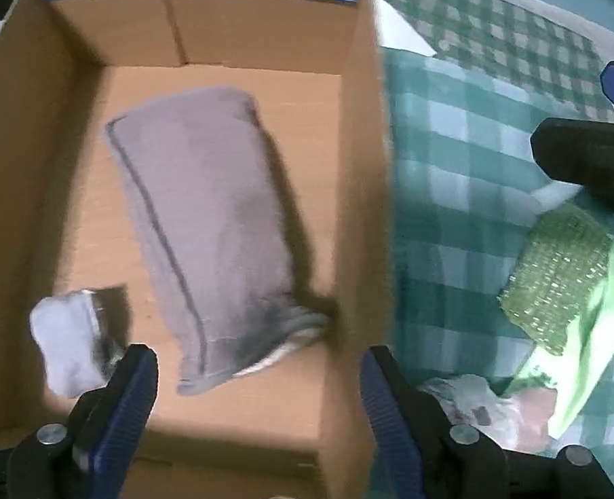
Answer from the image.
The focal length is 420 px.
Which one is less deep in the scene, the checked tablecloth @ (463, 194) or the spot at pixel (15, 86)?
Answer:
spot at pixel (15, 86)
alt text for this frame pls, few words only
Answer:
Grey cloth items in an open cardboard box
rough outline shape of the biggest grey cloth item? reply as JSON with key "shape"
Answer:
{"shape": "rectangular"}
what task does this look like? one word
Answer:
Packing
What's the z-distance of the spot at pixel (5, 106) from the camera, in inches? Digits only.
Answer:
8.0
Camera distance of the spot at pixel (176, 358), in inches? Digits only.
Answer:
10.0
whether the spot at pixel (429, 296) is farther from the viewer than the box @ (364, 221)
Yes or no?
Answer:
Yes
